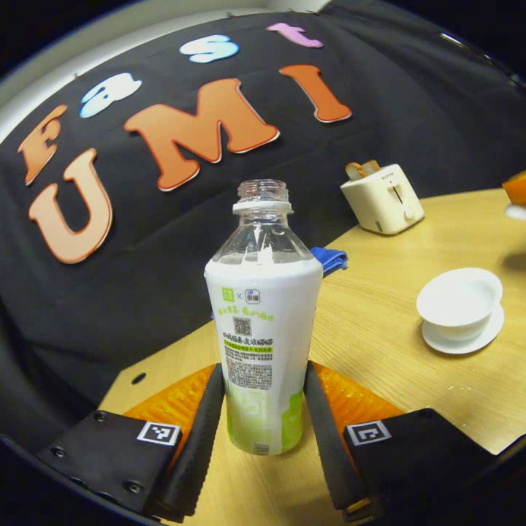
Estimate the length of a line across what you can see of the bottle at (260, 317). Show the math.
Real size ≈ 4.9 cm
Opposite edges: (215, 325), (315, 309)
Size in pixels = √((315 − 215)² + (325 − 309)²) = 101 px
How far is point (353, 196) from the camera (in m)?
0.545
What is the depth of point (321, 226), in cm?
62.6
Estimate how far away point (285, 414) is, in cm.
11.8
